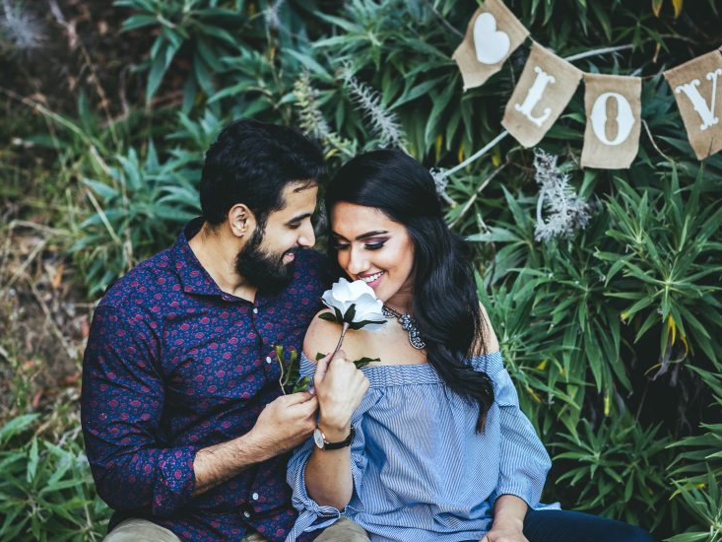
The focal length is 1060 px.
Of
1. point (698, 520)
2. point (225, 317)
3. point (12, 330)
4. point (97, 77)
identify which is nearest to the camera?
point (225, 317)

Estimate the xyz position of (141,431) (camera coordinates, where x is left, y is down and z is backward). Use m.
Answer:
(0.48, 0.35, -2.32)

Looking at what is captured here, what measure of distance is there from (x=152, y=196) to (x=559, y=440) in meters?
1.84

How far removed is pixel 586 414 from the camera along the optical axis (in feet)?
11.4

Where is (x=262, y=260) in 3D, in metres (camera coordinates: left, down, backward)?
(0.23, -0.02, -2.47)

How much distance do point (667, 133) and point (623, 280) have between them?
57 centimetres

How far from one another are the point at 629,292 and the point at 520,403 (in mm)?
482

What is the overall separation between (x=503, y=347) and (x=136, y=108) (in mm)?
2295

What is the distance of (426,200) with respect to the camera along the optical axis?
8.75ft

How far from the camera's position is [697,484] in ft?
9.77

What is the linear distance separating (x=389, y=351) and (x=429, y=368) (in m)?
0.11

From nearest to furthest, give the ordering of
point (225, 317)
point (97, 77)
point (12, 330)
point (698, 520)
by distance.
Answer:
point (225, 317) → point (698, 520) → point (12, 330) → point (97, 77)

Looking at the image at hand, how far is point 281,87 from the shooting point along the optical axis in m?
4.01

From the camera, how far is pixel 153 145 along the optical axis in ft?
14.3

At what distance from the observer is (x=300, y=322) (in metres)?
2.58

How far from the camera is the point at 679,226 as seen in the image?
121 inches

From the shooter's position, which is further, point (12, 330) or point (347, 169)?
point (12, 330)

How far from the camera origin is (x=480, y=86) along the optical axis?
139 inches

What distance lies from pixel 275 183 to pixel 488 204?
134 cm

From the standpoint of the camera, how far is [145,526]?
2348 millimetres

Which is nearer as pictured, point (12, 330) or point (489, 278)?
point (489, 278)

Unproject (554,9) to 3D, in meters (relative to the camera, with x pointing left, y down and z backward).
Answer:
(-0.64, -0.87, -3.54)
